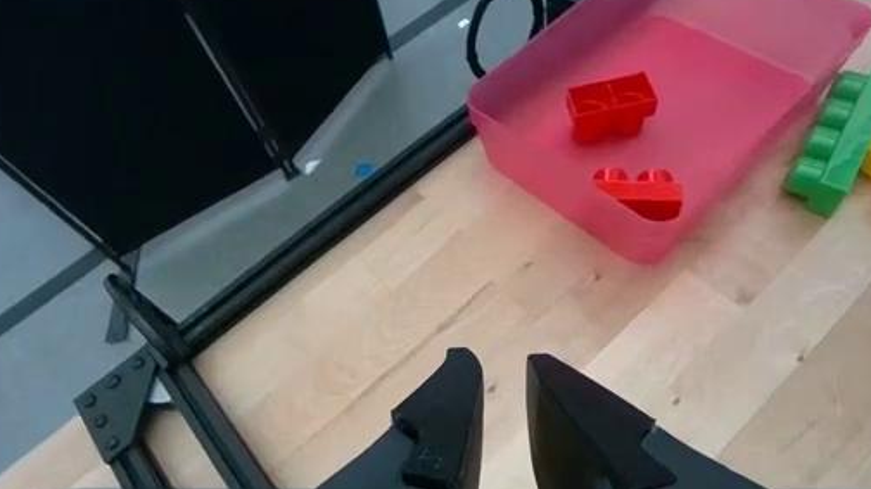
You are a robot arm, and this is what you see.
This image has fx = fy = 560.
> From the camera's view, is it untrue that the red block @ (x=610, y=104) is not to the left of the green block @ (x=842, y=137)?
yes
> Supposing the image were spun a quarter turn four times, would the green block @ (x=842, y=137) lie to the left or right of the red block @ (x=610, y=104)?
right
